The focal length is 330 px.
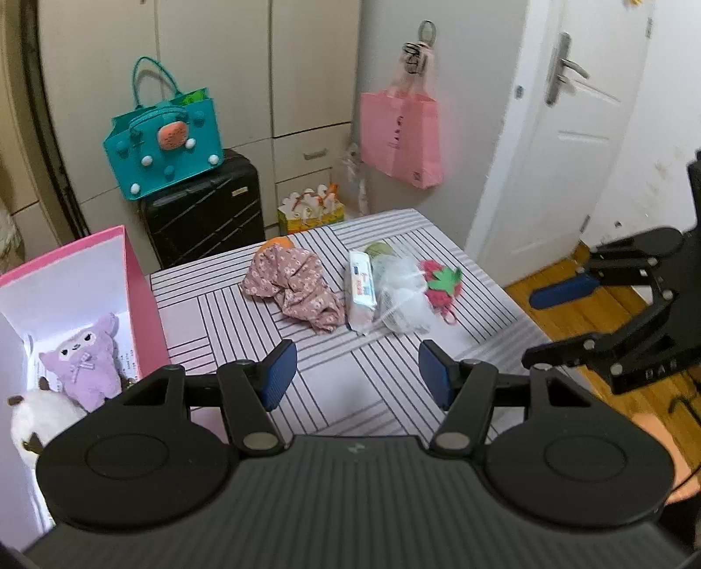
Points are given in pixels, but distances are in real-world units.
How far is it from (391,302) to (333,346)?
0.237 ft

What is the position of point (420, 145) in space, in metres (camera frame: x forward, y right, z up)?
(0.853, 0.186, 0.348)

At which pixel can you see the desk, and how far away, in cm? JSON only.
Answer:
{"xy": [246, 314], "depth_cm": 33.4}

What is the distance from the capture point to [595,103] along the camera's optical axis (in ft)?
2.584

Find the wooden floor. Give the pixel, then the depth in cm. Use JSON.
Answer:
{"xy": [561, 325], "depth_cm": 116.7}

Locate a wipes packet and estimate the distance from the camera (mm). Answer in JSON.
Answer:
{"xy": [361, 291], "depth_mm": 314}

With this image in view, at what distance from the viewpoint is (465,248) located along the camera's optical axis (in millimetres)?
966

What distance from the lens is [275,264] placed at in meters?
0.309

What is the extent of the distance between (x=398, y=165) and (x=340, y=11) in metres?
0.600

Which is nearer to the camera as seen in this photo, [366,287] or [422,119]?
[366,287]

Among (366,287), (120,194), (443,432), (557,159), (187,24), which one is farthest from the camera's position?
(557,159)

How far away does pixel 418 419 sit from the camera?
265mm

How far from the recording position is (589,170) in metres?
1.048

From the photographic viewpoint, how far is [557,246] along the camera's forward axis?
1.339 m

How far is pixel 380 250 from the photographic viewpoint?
372 millimetres

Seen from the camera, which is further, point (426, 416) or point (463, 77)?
point (463, 77)

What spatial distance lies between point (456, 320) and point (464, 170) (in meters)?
0.628

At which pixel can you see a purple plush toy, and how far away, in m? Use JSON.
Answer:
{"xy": [87, 359], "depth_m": 0.219}

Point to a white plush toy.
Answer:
[37,421]

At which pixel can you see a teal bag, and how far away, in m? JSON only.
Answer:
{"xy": [163, 143], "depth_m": 0.637}

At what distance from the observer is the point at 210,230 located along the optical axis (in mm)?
862

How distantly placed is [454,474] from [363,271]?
29.0 cm

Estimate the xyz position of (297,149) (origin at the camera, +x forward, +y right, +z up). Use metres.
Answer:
(1.146, -0.209, 0.449)
